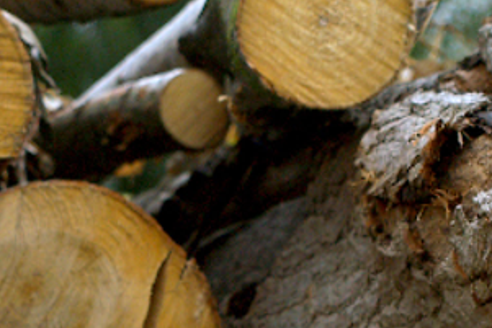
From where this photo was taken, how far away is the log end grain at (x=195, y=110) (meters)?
~1.72 meters

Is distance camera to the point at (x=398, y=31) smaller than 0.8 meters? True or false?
false

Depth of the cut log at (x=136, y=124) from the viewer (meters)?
~1.75 meters

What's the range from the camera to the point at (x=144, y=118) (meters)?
~1.73 meters

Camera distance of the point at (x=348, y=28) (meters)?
~1.54 meters

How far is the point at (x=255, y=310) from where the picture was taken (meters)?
~1.66 meters

